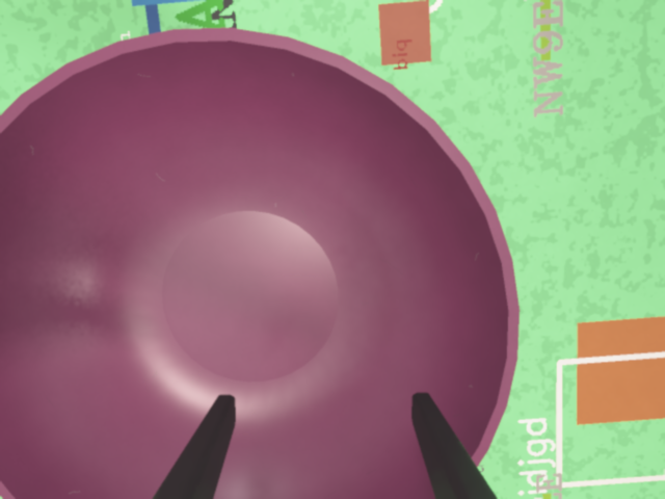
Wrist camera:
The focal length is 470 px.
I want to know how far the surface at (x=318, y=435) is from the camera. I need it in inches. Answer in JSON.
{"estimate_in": 6.7}

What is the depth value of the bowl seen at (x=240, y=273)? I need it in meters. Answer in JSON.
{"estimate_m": 0.168}

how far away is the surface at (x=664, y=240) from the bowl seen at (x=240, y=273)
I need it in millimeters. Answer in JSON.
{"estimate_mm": 153}

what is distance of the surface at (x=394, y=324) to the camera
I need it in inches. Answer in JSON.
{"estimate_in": 6.5}

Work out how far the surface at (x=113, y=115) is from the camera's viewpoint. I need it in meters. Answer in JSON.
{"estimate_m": 0.136}

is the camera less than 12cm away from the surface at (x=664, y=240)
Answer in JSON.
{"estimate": false}

